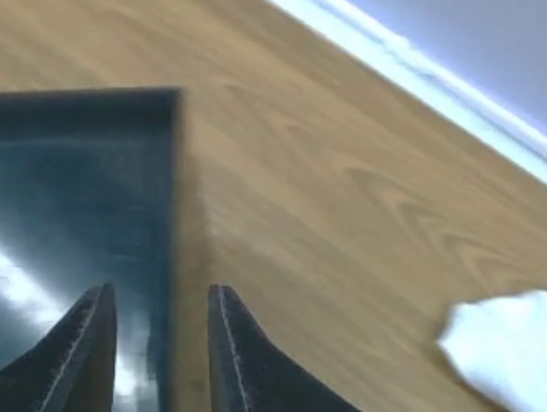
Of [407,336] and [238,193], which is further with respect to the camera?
[238,193]

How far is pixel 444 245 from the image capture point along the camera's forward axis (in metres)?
0.419

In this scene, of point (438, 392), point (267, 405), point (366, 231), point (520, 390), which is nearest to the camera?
point (267, 405)

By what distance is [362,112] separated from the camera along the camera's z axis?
44.9cm

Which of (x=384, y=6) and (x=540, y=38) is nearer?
(x=540, y=38)

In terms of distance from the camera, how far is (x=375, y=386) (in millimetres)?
390

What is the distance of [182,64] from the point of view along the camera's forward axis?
0.458 meters

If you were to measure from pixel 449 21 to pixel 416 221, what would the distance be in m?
0.117

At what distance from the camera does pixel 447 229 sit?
1.388ft

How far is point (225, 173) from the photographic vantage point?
0.432 m

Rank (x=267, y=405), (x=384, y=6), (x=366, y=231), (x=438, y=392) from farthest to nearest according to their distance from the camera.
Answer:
(x=384, y=6)
(x=366, y=231)
(x=438, y=392)
(x=267, y=405)

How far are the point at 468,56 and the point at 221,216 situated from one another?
174 mm

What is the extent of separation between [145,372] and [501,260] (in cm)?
26.7

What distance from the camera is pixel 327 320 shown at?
40.2 centimetres

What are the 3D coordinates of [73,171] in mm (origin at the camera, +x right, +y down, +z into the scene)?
(-64, -11, 227)

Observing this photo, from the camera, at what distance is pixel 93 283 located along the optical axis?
0.214m

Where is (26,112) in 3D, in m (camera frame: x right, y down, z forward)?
(-0.082, -0.031, 0.234)

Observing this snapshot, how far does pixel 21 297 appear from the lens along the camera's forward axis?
21.1cm

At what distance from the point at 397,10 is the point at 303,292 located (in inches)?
7.16

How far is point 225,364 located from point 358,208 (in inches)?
13.03

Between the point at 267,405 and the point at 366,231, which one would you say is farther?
the point at 366,231

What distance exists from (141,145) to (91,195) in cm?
2.3

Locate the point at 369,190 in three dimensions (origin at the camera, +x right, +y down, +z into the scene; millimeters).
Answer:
(55, -9, 430)
